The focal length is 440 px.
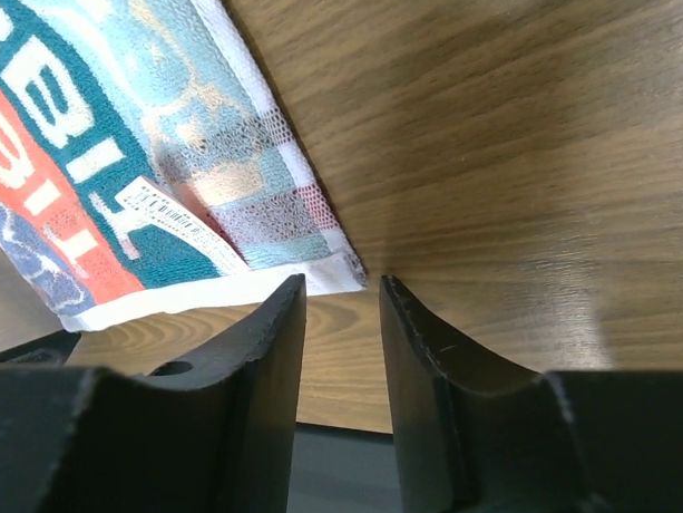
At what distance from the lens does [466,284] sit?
0.15m

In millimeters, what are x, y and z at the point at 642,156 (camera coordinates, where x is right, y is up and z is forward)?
(75, 25, 109)

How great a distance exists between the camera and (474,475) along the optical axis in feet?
0.18

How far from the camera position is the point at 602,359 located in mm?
138

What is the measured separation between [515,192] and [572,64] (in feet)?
0.11

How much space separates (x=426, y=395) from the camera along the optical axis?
0.252 feet

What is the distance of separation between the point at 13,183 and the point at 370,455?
9.69 inches

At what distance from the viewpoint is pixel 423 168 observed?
13.2 centimetres

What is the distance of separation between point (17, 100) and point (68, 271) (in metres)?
0.11

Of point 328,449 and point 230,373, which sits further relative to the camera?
point 328,449

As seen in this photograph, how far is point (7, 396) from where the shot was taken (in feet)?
0.12

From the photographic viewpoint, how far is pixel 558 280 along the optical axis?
0.436ft

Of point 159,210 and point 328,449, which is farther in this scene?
point 328,449

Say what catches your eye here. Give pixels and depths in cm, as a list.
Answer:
- towel (116, 176): 20.2 cm

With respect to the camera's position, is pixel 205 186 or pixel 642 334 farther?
pixel 205 186

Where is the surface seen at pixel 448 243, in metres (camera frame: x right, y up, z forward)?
(0.034, 0.004, 0.141)

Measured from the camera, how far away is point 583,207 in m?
0.12

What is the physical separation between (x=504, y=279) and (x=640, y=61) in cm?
6.8
